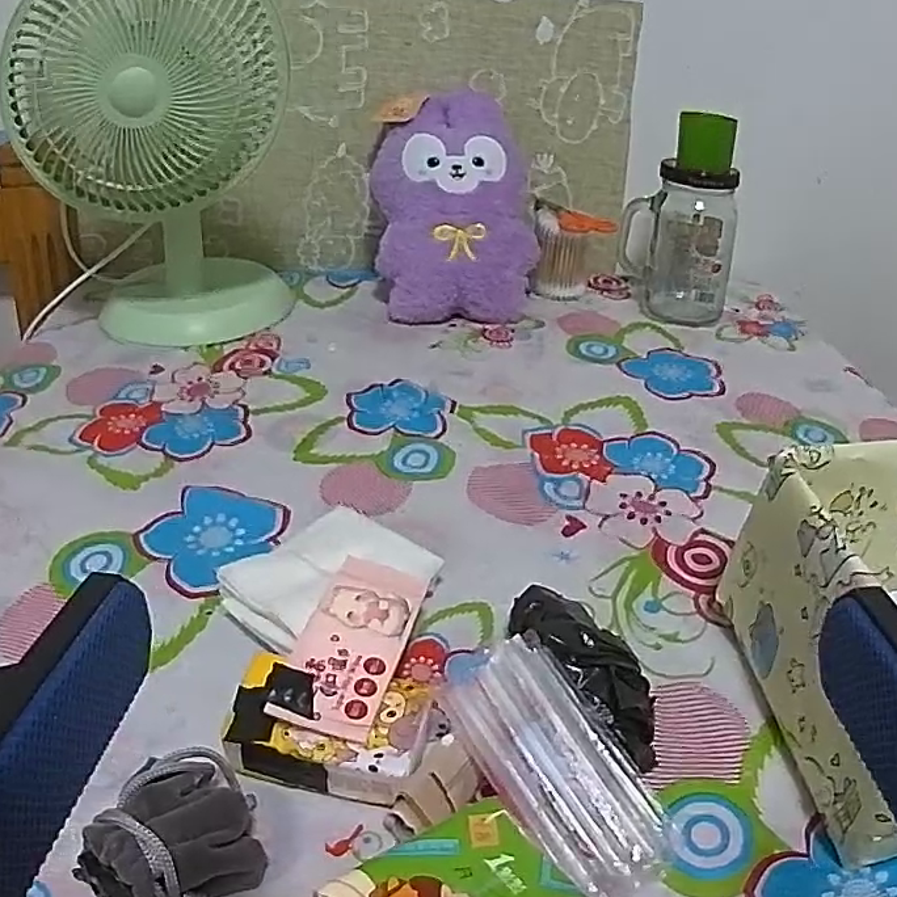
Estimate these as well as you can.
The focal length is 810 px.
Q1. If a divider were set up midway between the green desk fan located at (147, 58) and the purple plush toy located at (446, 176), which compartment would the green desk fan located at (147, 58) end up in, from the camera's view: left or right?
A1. Left

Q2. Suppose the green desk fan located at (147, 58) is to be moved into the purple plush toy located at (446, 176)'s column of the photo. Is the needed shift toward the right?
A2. Yes

